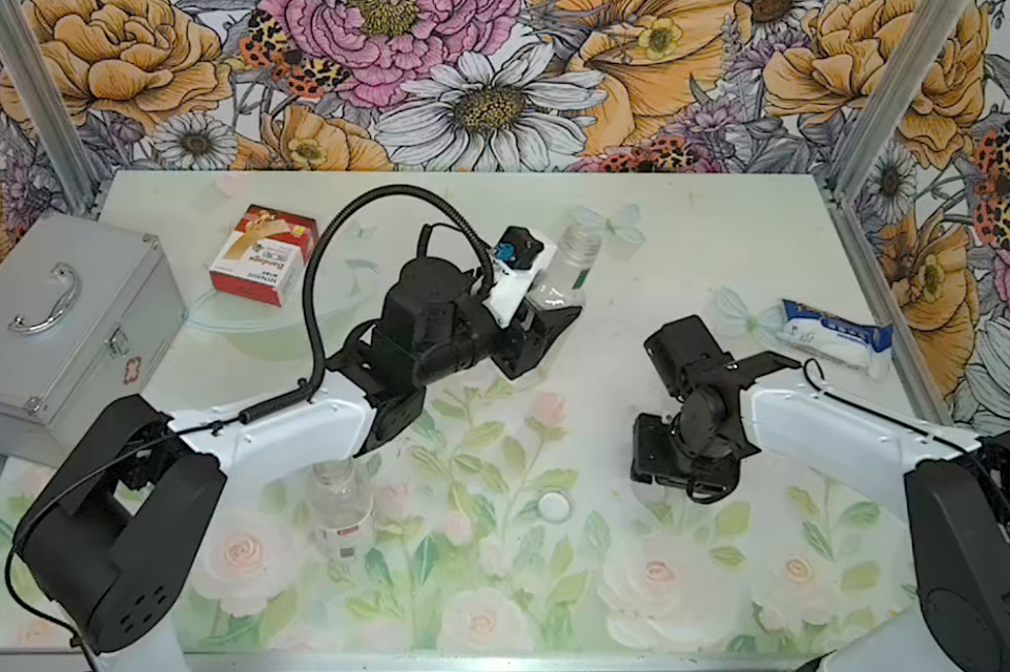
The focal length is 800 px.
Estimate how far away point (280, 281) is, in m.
1.075
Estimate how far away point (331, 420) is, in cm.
60.2
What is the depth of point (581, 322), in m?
0.830
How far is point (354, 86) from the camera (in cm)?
114.2
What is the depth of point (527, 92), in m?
1.150
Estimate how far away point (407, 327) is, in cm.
66.3
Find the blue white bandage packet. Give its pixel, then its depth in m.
(865, 345), 1.016 m
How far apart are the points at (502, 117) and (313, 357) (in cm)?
64.4
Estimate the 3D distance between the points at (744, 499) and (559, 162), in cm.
56.2
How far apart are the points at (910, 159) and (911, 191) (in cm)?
4.7
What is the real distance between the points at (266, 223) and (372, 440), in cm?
54.4
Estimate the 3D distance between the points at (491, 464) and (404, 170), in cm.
51.4
